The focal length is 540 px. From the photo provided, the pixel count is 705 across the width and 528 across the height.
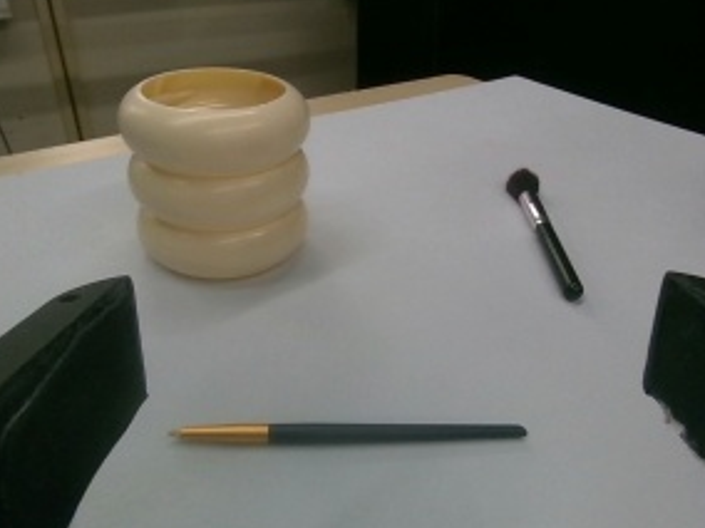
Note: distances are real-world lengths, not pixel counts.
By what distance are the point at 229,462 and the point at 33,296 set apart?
0.16m

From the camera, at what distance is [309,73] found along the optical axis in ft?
6.23

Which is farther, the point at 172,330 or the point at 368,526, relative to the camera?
the point at 172,330

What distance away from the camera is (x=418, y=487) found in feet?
0.69

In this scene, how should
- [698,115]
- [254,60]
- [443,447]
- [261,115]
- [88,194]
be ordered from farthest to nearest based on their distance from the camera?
[254,60] > [698,115] > [88,194] > [261,115] > [443,447]

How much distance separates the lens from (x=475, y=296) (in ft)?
1.04

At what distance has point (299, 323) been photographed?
28.6 centimetres

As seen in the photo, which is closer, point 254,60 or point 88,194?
point 88,194

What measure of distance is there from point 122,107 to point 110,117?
1390mm

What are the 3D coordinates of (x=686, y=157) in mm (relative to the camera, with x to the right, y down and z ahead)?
(317, -102, 516)

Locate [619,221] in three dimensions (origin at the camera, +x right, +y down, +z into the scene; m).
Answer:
(0.197, -0.031, 0.403)

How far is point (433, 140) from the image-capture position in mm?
518

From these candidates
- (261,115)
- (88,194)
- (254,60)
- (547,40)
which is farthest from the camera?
(254,60)

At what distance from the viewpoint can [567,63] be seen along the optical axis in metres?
1.26

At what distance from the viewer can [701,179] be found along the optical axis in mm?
475

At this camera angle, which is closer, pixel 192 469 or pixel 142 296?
pixel 192 469

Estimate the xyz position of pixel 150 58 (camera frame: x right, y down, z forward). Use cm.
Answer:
(-57.2, -58.1, 149.6)

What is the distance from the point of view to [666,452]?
233 millimetres

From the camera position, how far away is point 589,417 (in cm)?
24.7

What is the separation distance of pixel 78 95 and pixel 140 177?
1352 millimetres

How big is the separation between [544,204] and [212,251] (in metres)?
0.26

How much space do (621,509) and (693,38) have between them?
109.7 centimetres

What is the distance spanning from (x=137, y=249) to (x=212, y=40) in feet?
4.77
